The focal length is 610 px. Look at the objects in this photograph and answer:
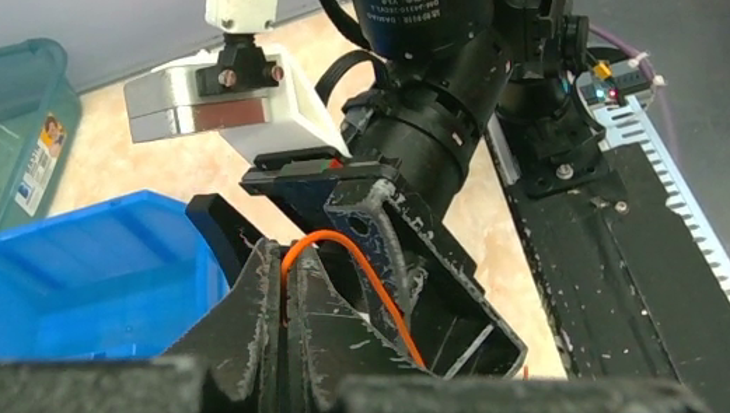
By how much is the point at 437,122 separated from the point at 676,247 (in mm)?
319

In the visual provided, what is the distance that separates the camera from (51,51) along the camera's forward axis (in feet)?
2.353

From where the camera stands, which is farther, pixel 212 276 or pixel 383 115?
pixel 212 276

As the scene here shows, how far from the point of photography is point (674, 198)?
1.694 feet

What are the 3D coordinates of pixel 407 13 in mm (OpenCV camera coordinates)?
(16, -74, 233)

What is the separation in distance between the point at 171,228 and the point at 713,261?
0.442 metres

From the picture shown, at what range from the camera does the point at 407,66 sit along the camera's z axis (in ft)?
0.853

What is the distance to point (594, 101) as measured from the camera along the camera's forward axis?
0.582 m

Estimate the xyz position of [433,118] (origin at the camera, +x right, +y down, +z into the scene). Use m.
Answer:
(0.028, -0.037, 0.259)

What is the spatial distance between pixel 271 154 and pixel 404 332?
85 millimetres

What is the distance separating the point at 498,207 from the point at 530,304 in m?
0.092

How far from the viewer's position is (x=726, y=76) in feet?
1.836

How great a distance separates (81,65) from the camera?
2.687 feet

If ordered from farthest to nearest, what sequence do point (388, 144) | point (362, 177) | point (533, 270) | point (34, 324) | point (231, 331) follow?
point (34, 324) > point (533, 270) > point (388, 144) > point (362, 177) > point (231, 331)

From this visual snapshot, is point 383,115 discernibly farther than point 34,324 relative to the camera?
No

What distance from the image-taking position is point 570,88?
55.7 cm

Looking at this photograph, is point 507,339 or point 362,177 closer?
point 362,177

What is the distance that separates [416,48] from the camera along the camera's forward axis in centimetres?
24.9

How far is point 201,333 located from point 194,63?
12.7 cm

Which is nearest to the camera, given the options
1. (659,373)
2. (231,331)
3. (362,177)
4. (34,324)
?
(231,331)

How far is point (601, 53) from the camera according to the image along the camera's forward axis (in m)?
0.603

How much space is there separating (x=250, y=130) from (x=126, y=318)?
434 millimetres

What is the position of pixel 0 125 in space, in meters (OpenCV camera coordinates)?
(-0.516, -0.114, 0.793)
